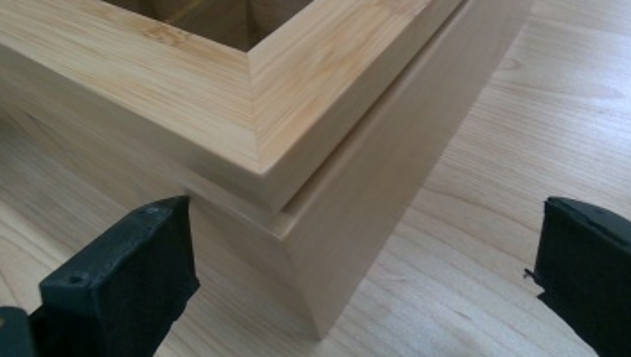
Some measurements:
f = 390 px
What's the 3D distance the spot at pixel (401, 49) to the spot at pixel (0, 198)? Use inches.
Looks like 8.1 inches.
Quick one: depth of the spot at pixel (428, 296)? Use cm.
It's about 13.8 centimeters away.
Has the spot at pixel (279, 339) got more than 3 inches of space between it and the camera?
Yep.
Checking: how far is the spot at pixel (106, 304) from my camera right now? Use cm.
Roughly 6.1 centimeters from the viewpoint.
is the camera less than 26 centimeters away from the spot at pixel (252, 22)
Yep.
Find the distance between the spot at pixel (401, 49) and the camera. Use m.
Around 0.082 meters.
